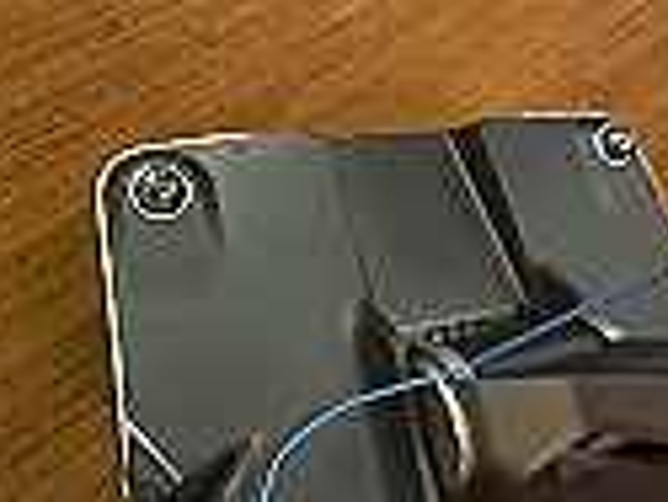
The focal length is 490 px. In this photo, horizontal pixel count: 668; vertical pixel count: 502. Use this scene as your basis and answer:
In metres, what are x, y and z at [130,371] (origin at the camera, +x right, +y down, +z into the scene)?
(-0.164, 0.097, 0.390)

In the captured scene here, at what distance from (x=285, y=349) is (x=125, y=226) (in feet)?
0.576

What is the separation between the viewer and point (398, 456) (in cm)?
39.8

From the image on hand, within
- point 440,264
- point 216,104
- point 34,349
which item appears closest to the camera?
point 440,264

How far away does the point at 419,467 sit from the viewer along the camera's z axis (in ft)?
1.293

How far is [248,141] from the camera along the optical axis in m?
0.476

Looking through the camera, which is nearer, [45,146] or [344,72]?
[45,146]

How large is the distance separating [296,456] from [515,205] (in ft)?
1.163

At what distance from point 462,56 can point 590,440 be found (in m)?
0.836

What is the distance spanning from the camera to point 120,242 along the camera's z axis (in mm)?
416

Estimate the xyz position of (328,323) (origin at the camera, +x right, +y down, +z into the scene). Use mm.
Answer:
(-5, 64, 430)

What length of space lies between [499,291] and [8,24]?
0.786 m

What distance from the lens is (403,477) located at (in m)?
0.394

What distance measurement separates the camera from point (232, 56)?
0.809 meters

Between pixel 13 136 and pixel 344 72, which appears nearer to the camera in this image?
pixel 13 136

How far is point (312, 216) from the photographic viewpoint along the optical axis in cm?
46.6

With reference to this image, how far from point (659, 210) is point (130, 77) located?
0.765 meters

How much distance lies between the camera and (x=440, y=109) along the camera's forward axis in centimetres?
91.5

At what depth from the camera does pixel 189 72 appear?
778 millimetres

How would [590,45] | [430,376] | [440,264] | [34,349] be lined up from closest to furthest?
[430,376] < [440,264] < [34,349] < [590,45]

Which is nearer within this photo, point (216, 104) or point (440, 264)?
point (440, 264)

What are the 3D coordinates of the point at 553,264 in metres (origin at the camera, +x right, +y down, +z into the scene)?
(0.239, 0.015, 0.532)

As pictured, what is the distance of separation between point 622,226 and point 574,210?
67mm
